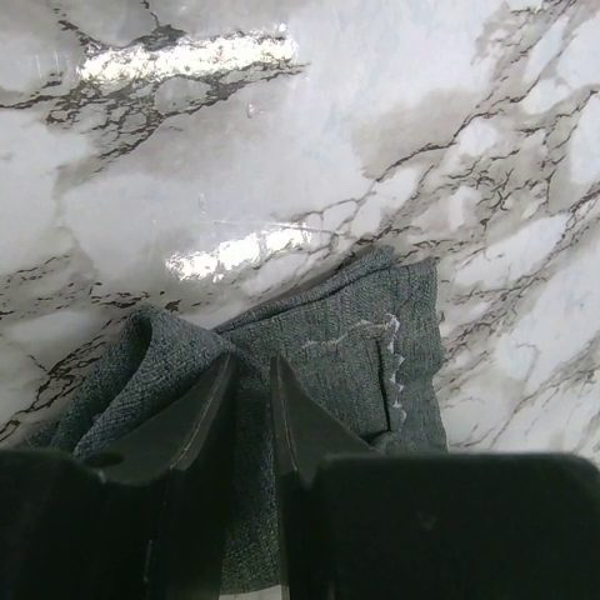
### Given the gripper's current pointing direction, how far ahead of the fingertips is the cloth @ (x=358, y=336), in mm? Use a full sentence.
The cloth @ (x=358, y=336) lies ahead of the gripper tips, along the gripper axis, by 25 millimetres.

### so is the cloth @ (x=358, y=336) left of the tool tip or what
nope

